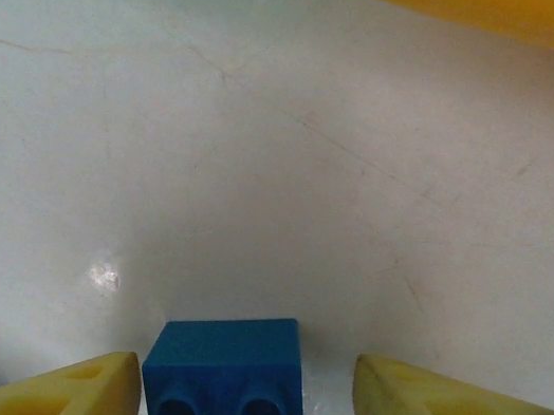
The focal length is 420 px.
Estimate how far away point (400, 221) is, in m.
0.09
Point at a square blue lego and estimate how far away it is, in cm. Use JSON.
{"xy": [221, 380], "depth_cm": 8.0}
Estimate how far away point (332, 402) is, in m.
0.10
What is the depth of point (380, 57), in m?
0.08
